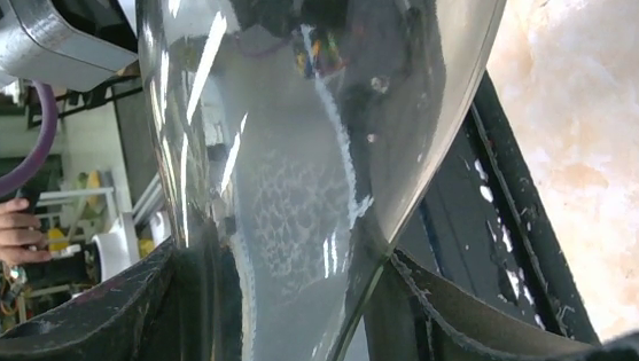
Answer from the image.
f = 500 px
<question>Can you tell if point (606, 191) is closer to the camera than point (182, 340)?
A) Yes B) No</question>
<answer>B</answer>
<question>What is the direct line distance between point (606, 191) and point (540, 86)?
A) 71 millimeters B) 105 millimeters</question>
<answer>A</answer>
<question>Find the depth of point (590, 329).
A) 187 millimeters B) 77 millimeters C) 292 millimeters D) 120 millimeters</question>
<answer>C</answer>
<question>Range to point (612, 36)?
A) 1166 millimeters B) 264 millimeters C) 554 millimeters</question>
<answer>B</answer>
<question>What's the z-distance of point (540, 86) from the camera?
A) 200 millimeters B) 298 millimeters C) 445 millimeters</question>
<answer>B</answer>
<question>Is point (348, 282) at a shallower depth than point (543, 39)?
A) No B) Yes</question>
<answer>B</answer>
